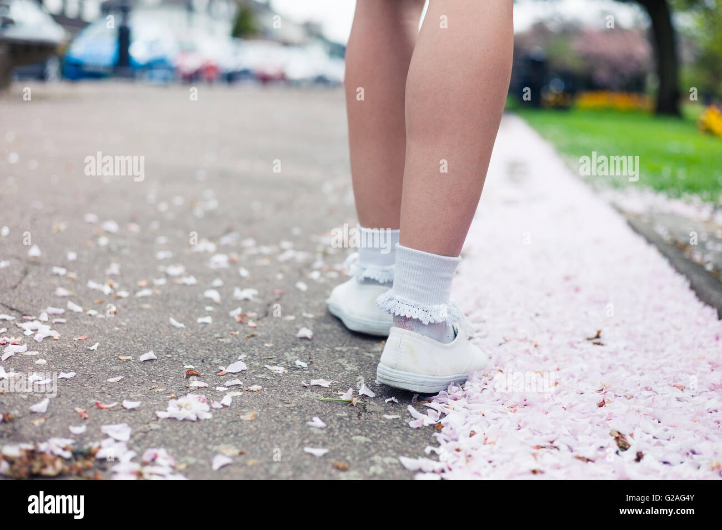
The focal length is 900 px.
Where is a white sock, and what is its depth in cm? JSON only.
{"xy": [421, 293], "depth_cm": 111.2}
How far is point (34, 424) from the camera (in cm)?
99.1
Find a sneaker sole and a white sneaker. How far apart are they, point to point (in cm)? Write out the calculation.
Sneaker sole: pixel (416, 380), depth ≈ 110.6 cm
White sneaker: pixel (426, 361), depth ≈ 111.4 cm
Difference across the image ≈ 2.6 cm
Depth difference = 111.4 - 110.6 = 0.8 cm
Straight-line distance = sqrt(difference across the image^2 + depth difference^2) = sqrt(2.6^2 + 0.8^2) = 2.7 cm
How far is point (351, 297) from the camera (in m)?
1.347
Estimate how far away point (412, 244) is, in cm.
110.4
